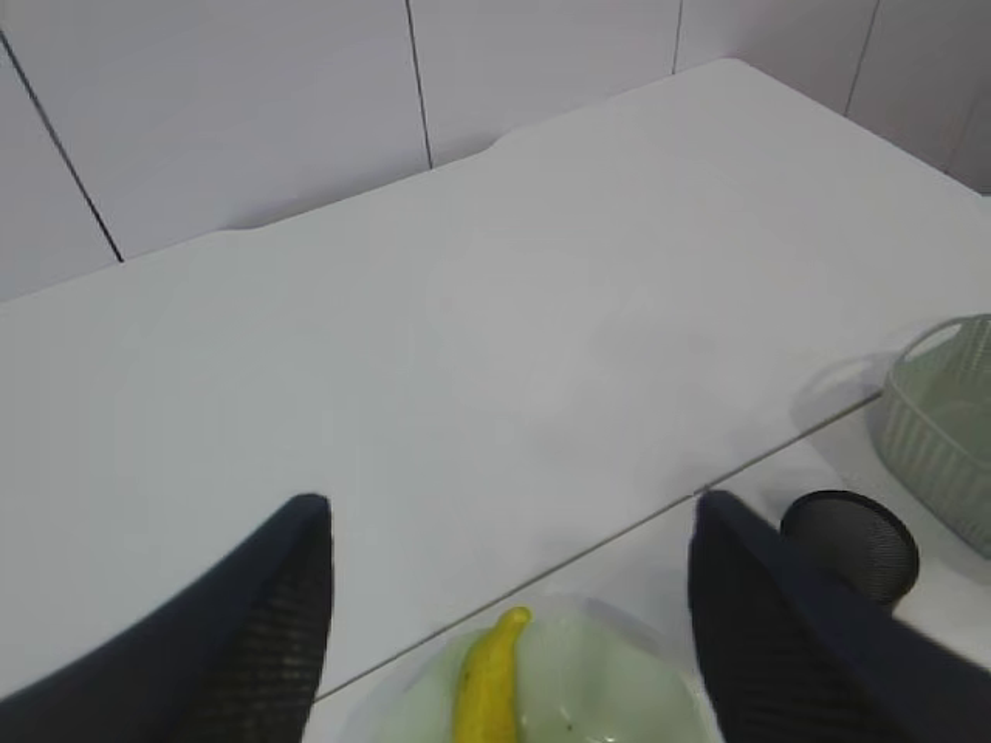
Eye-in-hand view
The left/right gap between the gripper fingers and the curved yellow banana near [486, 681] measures one centimetre left.
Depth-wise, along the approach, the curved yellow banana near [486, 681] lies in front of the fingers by twenty-seven centimetres.
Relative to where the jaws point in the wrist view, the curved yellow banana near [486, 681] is twenty-nine centimetres down.
